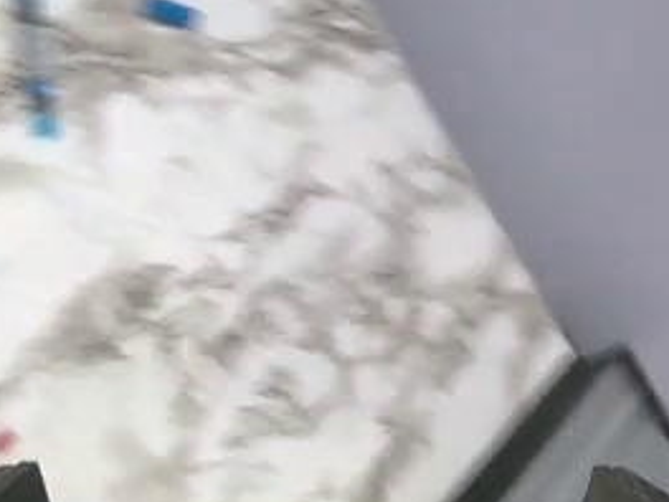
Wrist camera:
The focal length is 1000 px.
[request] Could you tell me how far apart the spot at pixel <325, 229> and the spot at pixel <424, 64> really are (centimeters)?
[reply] 23.4 centimeters
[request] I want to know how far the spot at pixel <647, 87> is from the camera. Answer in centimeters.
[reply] 72.1 centimeters
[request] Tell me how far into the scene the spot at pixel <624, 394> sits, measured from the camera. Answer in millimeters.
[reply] 792 millimeters
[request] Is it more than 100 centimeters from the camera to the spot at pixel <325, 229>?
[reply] no
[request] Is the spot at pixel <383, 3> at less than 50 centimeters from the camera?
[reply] no
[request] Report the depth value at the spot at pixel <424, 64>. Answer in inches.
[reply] 31.7 inches
